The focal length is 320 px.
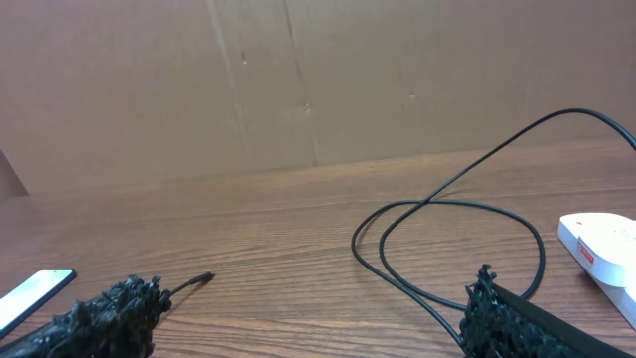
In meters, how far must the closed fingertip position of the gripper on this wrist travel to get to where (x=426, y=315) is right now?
0.24

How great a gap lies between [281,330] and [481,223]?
0.880 ft

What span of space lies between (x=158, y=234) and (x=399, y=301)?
0.41m

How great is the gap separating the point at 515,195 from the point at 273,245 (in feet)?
1.09

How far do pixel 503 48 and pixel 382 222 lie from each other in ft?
1.12

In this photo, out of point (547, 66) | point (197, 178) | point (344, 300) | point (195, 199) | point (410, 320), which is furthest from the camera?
point (197, 178)

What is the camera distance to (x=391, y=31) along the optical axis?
1.725 ft

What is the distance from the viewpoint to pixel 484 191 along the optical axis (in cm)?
45.4

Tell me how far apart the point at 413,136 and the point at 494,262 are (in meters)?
0.30

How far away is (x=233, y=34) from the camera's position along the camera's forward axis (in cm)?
57.9

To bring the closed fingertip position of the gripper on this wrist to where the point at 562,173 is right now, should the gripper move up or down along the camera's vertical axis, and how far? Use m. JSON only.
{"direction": "up", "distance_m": 0.040}

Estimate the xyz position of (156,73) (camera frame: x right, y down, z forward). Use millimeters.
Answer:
(-318, -209, 643)

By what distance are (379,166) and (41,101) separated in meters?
0.77

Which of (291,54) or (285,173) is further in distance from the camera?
(285,173)

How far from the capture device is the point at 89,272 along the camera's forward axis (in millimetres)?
469

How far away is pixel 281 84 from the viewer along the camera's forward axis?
601mm

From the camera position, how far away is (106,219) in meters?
0.63

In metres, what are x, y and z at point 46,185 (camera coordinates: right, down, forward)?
(-0.715, 0.021, 0.848)

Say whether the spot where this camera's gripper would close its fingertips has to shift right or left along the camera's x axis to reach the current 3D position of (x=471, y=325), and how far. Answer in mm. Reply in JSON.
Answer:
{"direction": "right", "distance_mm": 47}

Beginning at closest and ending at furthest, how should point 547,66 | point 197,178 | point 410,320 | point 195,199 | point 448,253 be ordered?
1. point 410,320
2. point 448,253
3. point 547,66
4. point 195,199
5. point 197,178

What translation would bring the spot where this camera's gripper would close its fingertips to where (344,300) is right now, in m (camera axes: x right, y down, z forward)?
(0.030, 0.091, 0.234)

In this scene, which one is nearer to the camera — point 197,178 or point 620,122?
point 620,122

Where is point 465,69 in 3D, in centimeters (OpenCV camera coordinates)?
(24.7, -17.8, 52.8)

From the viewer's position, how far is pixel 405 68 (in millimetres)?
546

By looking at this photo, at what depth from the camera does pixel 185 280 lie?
40.8 cm

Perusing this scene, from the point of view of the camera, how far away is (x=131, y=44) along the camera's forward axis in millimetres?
627

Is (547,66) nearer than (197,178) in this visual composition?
Yes
